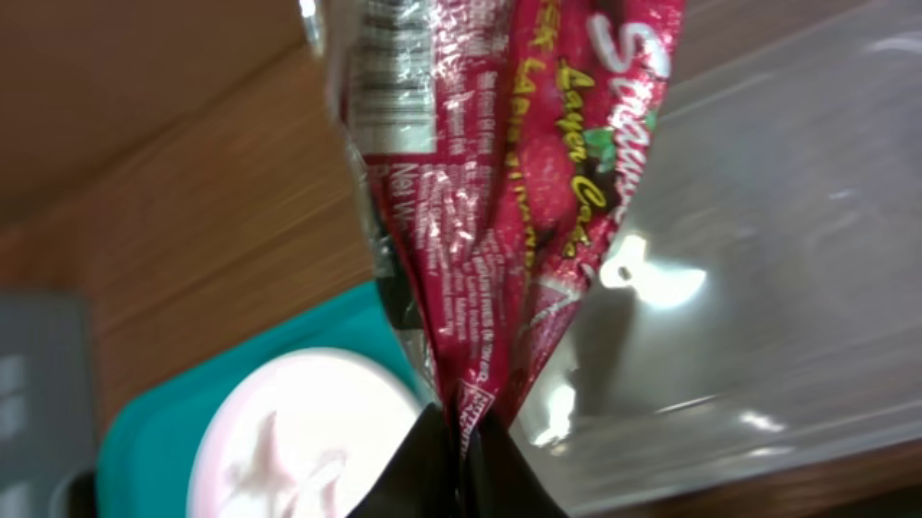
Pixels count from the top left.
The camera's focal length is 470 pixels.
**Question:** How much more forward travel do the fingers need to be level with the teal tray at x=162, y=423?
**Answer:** Approximately 0.208 m.

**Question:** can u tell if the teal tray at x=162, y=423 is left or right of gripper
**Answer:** From what I can see, left.

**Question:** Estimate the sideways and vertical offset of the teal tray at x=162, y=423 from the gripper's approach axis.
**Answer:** Shift 0.237 m left and 0.204 m down.

